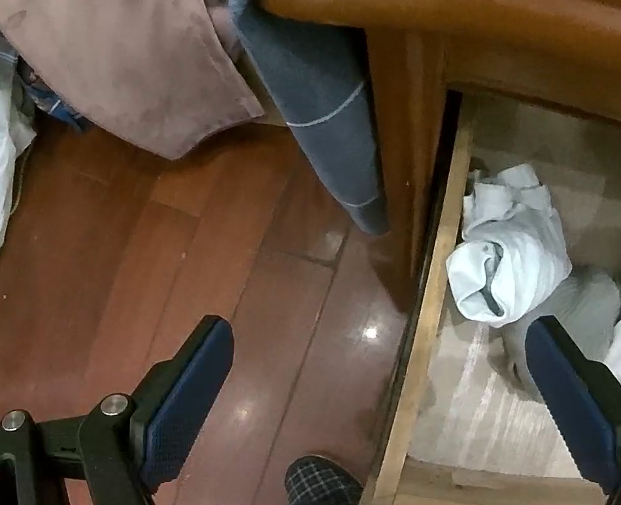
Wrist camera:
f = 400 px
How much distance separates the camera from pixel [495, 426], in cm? The depth is 22.4 cm.
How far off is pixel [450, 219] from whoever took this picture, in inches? 7.8 in from the camera.
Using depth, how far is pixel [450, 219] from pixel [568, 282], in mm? It comes to 91 mm.
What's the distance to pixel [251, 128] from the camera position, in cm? Close to 64.7 cm.
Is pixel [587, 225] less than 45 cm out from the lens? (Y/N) Y
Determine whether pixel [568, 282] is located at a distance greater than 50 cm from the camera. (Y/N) N
